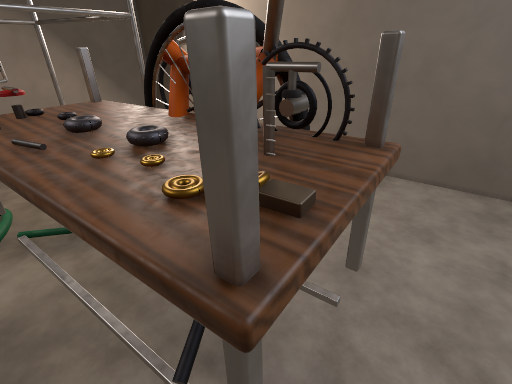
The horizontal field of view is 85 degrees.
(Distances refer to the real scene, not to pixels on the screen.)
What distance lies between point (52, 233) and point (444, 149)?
2733mm

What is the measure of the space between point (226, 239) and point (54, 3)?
12.278 feet

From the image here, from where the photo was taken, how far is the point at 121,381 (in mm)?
971

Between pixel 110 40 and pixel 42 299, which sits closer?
pixel 42 299

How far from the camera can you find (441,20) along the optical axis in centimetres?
184.6

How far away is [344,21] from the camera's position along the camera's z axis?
7.153 feet

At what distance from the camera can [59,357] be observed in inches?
41.46

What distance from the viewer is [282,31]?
2.50 meters

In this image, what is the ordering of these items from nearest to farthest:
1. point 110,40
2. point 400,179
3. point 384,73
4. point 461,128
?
point 384,73 → point 461,128 → point 400,179 → point 110,40

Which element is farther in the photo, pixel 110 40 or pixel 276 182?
pixel 110 40

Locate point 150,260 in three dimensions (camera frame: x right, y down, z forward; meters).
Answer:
(-0.136, 0.088, 0.362)

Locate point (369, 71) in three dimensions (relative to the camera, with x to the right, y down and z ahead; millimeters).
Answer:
(894, -949, 2210)

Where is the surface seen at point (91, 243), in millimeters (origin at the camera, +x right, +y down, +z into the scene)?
(-264, 83, 451)

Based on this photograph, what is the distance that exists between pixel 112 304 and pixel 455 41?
8.314 ft

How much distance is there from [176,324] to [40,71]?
3.08m

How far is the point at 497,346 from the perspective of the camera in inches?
41.32

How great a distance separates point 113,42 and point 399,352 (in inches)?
157.01

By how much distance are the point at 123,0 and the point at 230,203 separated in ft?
13.46

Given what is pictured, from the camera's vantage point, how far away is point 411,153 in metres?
2.26

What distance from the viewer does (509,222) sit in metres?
1.77

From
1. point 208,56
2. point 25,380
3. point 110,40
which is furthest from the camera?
point 110,40

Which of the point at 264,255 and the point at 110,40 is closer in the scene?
the point at 264,255

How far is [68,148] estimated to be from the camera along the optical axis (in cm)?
79.5
